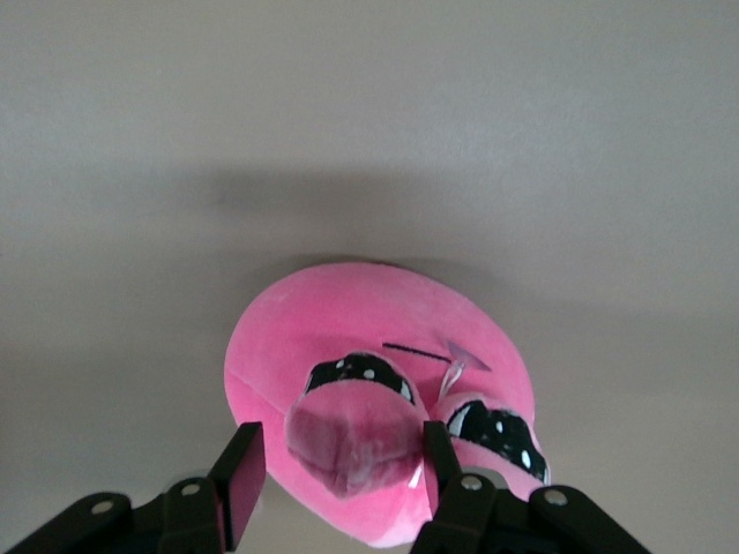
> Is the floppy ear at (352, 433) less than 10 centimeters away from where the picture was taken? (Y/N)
N
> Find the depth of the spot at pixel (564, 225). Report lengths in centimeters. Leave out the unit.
30.0
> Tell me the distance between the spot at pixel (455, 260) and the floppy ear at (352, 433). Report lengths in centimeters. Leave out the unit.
17.8
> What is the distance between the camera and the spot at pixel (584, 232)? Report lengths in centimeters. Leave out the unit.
30.0
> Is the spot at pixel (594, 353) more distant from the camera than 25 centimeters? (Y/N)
Y
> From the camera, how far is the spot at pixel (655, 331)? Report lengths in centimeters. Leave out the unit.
31.3
